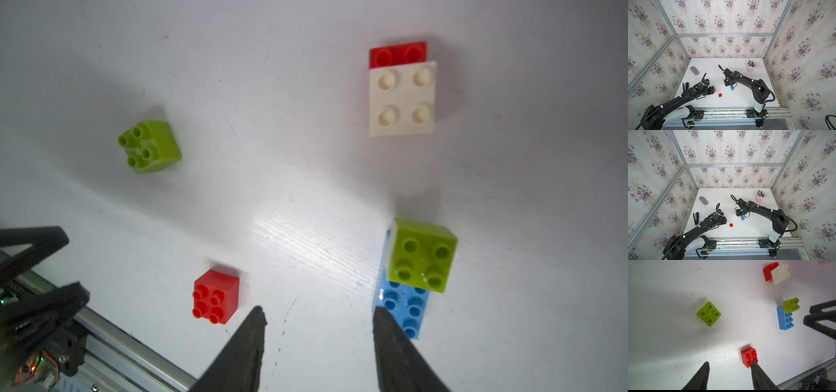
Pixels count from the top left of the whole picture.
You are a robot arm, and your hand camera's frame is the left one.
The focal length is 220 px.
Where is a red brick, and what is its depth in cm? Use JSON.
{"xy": [397, 54], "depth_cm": 12.1}
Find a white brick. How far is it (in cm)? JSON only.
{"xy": [400, 98], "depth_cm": 10.9}
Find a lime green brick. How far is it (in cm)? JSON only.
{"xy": [420, 254], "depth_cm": 12.3}
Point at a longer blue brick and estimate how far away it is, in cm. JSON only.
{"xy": [404, 305], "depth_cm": 15.0}
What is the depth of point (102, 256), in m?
0.227
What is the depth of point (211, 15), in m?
0.156
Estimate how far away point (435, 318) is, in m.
0.167
